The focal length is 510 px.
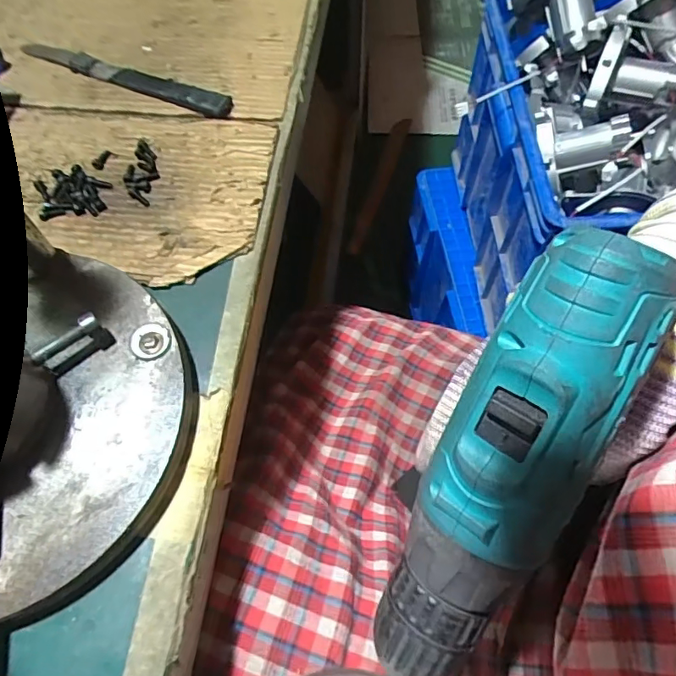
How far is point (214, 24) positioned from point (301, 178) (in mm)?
743

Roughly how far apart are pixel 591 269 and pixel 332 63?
119.8 centimetres

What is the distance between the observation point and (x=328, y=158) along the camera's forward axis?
1241 mm

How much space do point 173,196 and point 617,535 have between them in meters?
0.314

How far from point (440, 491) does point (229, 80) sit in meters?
0.361

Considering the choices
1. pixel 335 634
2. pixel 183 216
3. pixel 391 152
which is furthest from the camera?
pixel 391 152

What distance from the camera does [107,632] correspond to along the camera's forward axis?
225mm

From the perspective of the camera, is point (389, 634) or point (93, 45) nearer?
point (389, 634)

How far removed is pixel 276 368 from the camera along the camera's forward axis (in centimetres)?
47.7

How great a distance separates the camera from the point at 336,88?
48.75 inches

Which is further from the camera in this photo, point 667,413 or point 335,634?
point 335,634

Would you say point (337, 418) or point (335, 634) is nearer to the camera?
point (335, 634)

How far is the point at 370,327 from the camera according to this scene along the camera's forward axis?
1.635 ft

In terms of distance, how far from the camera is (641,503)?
17.8 cm

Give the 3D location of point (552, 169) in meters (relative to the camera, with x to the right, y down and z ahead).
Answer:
(0.242, -0.190, 0.573)

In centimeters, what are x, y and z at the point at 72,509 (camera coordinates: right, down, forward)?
(-12.2, 7.9, 23.4)

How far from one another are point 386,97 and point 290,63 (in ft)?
3.596

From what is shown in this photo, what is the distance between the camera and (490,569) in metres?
0.174

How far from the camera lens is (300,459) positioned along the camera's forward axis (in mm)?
385

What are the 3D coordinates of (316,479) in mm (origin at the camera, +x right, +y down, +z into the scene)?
(-16, 106, 383)

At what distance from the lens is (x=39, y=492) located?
238 mm

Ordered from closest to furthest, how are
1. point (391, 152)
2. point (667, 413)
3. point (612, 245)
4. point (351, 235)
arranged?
point (612, 245)
point (667, 413)
point (351, 235)
point (391, 152)
